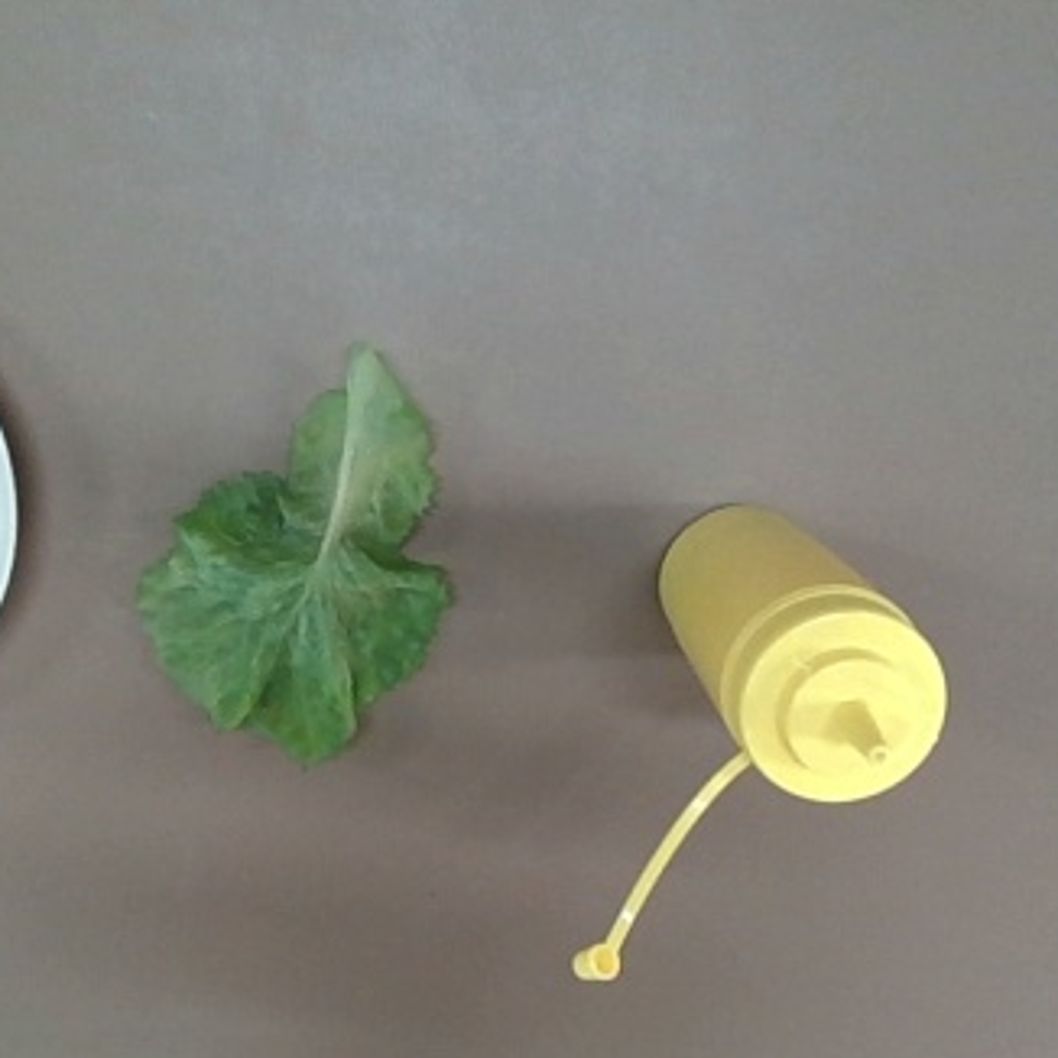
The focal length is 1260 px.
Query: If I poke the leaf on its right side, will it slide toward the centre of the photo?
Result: No
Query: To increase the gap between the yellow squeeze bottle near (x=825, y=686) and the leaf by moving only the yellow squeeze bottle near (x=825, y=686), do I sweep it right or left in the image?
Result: Right
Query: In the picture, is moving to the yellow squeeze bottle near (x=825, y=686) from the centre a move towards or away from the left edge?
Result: Away from
